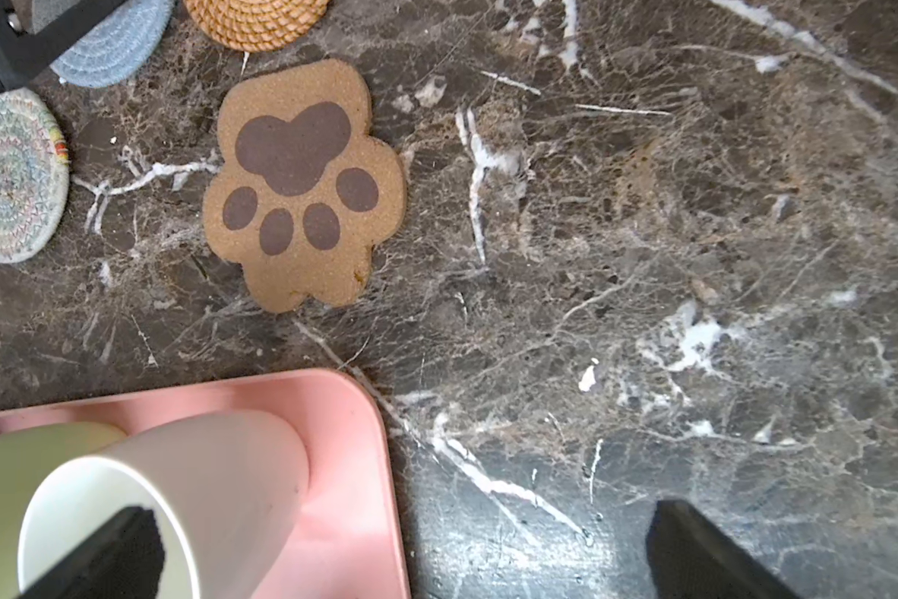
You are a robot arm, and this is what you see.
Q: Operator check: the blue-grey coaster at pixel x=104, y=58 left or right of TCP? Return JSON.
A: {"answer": "left"}
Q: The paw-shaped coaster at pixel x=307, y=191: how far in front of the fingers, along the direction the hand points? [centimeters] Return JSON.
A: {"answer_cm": 18.8}
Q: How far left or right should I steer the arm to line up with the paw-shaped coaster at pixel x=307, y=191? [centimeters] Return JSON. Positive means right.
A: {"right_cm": -5.2}
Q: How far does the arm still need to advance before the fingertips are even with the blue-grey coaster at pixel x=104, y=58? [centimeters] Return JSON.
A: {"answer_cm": 25.8}
